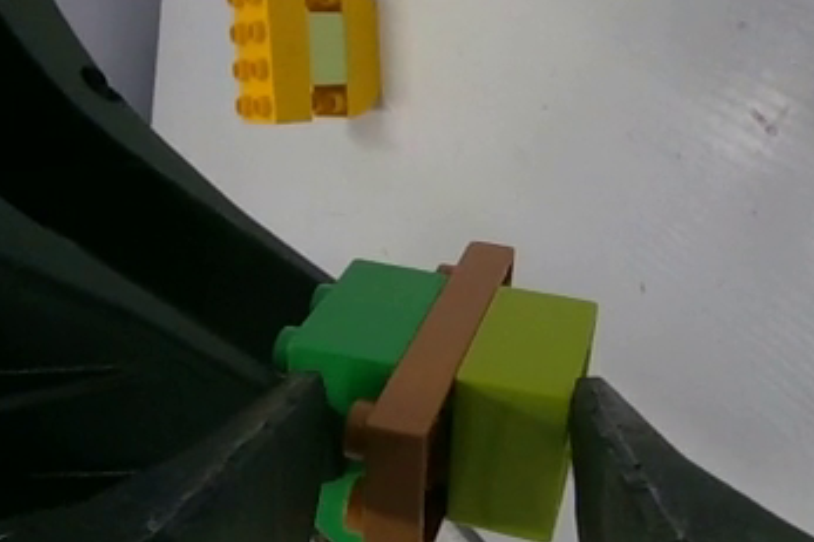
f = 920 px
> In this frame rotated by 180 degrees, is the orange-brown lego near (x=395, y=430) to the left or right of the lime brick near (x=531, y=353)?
right
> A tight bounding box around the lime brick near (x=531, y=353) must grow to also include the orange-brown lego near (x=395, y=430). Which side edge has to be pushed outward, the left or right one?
left
